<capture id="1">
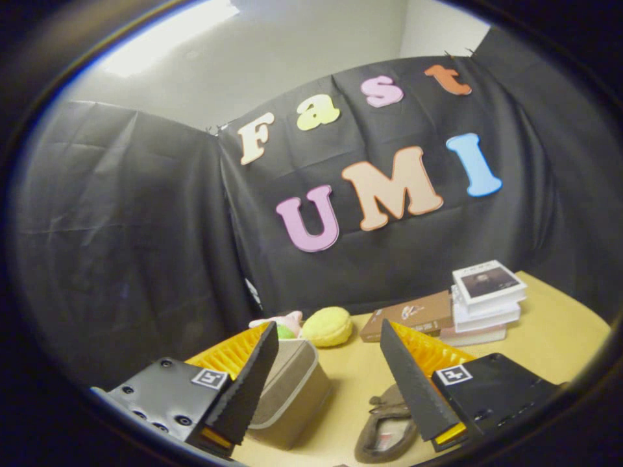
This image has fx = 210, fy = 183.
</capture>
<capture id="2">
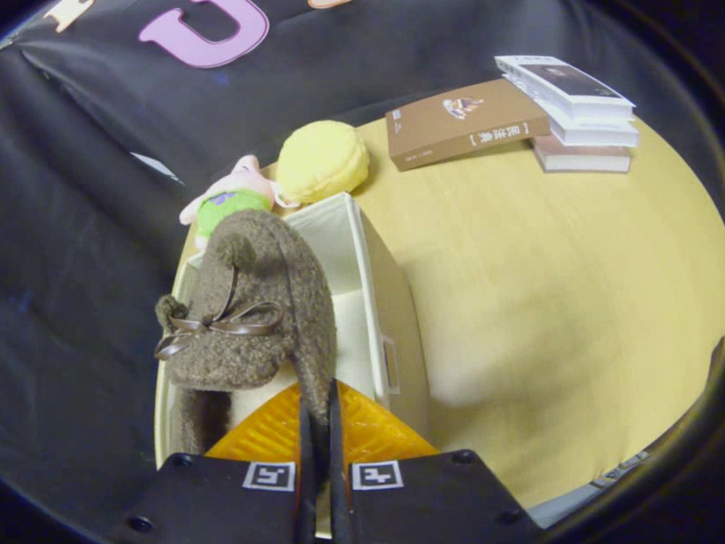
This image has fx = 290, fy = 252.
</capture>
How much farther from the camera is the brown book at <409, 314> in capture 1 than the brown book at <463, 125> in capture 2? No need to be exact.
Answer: 15 cm
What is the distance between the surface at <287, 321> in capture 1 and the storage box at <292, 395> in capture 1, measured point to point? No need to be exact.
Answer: 44 cm
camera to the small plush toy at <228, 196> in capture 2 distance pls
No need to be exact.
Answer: 45 cm
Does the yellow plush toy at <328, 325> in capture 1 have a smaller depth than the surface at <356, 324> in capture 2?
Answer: No
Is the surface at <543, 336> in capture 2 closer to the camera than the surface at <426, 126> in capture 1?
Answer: Yes
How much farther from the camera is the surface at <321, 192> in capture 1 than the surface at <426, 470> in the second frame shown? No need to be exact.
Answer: 92 cm
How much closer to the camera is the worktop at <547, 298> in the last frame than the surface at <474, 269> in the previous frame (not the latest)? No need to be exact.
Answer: 27 cm
